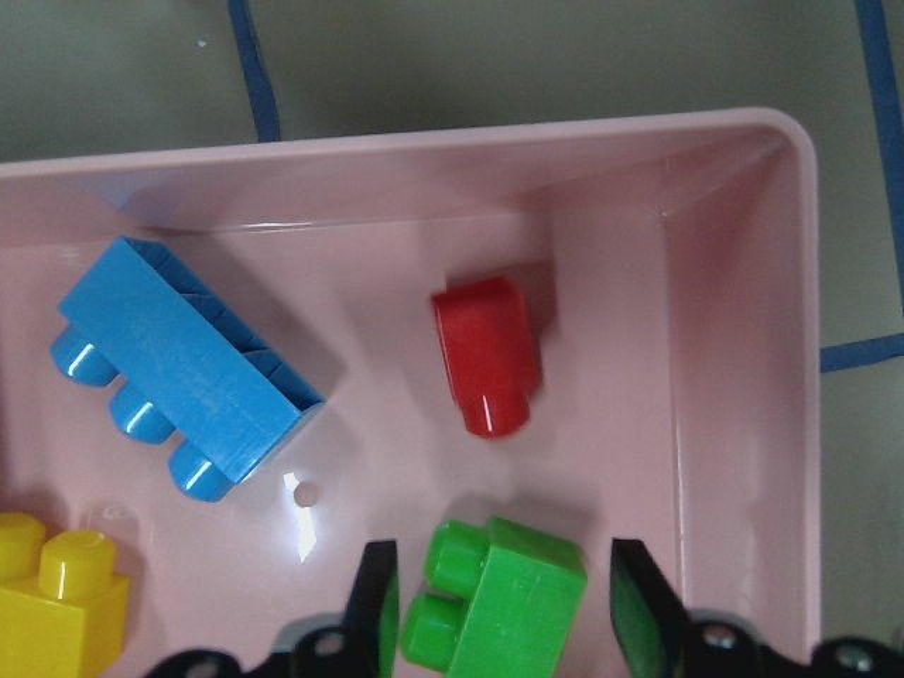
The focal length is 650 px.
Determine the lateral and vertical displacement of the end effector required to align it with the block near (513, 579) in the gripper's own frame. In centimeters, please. 0.9 centimeters to the right, 3.8 centimeters down
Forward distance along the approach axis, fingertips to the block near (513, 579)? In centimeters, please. 7.8 centimeters
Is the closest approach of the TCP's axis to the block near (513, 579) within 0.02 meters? no
